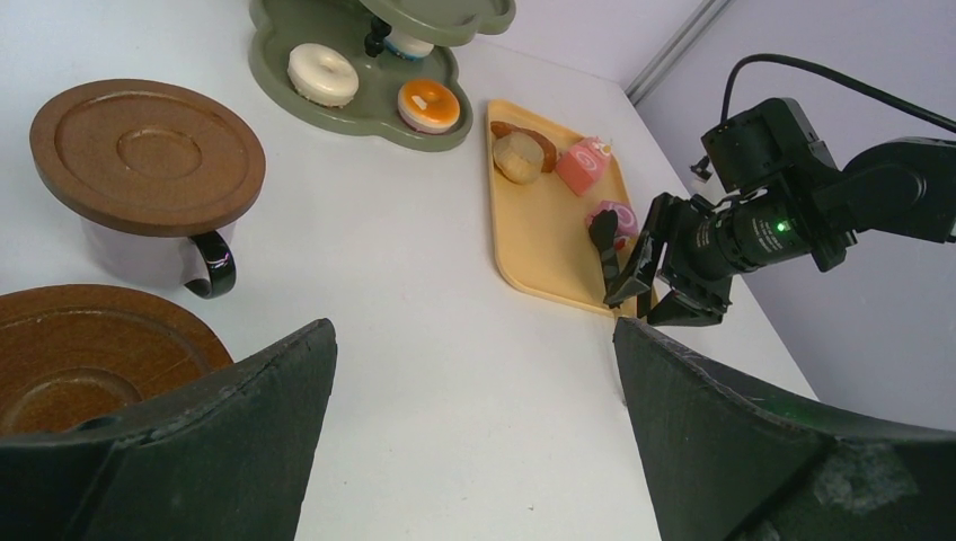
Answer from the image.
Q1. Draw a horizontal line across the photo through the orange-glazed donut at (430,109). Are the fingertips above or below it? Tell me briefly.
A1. In the photo, the fingertips are below the orange-glazed donut at (430,109).

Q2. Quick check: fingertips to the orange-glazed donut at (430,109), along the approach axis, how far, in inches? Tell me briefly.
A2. 15.4 inches more.

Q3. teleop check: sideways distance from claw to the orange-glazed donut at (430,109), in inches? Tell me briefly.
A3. Best guess: 2.0 inches left.

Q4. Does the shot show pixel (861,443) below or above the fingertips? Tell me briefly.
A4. Pixel (861,443) appears below the fingertips in the shot.

